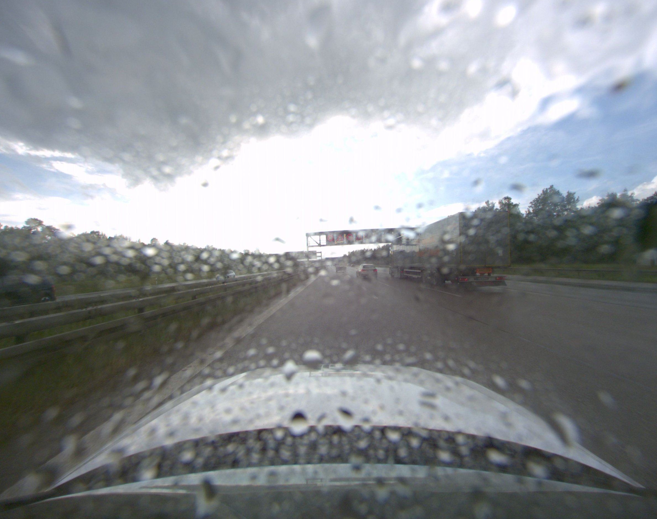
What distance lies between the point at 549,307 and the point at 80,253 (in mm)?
72296

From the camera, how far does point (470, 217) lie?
40.6 feet

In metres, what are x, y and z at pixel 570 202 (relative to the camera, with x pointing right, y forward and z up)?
(36.30, 39.65, 8.35)

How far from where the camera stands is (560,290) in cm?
1267

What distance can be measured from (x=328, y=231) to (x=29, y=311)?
48.9 meters

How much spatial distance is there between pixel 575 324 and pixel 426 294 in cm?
617

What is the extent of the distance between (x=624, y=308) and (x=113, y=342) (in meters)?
12.7

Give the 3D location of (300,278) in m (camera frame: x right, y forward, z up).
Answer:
(-2.54, 25.10, -1.74)

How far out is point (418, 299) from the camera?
36.4 feet

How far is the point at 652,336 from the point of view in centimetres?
498

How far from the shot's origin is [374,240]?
5325 cm

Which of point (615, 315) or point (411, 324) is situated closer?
point (411, 324)

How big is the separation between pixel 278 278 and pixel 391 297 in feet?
25.2

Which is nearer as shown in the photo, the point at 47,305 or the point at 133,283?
the point at 47,305

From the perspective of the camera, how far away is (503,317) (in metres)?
6.94

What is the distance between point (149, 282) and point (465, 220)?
57.5 m

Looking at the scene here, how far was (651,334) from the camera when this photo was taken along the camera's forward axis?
5.22 m

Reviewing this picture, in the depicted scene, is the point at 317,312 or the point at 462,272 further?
the point at 462,272

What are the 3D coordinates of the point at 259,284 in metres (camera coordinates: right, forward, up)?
(-3.18, 12.50, -1.16)

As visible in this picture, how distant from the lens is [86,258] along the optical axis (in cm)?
5380

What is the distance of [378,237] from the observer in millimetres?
53317

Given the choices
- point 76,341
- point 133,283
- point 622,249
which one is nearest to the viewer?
point 76,341

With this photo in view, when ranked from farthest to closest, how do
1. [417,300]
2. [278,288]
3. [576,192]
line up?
1. [576,192]
2. [278,288]
3. [417,300]
